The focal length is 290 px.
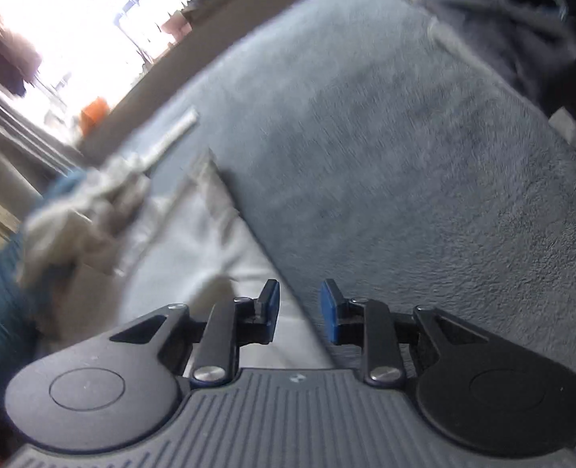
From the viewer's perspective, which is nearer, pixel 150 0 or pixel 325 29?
pixel 325 29

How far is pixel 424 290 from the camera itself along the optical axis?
6.55 inches

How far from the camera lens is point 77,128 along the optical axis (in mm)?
1617

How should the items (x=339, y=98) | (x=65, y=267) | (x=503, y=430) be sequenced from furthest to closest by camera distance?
(x=65, y=267) → (x=339, y=98) → (x=503, y=430)

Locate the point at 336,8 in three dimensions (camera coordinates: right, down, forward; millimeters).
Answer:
(108, -515, 536)

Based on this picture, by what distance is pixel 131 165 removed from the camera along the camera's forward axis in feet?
2.03

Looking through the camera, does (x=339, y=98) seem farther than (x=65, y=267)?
No

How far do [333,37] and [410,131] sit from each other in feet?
1.07

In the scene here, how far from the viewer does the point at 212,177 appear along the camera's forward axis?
0.34 m

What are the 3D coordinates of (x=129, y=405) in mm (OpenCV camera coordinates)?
(-31, 34, 45)

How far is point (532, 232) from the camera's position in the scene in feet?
0.45

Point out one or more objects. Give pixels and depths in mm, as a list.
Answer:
- bed cover [412,168]: 215 mm
- dark garment [504,20]: 105 mm

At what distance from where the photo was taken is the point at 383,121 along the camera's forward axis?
0.26 metres

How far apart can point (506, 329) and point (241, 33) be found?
5.662ft

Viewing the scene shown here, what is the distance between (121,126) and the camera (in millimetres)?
1547

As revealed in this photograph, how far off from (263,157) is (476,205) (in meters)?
0.25

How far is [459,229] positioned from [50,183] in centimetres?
200.5

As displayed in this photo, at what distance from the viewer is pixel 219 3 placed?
130.1cm
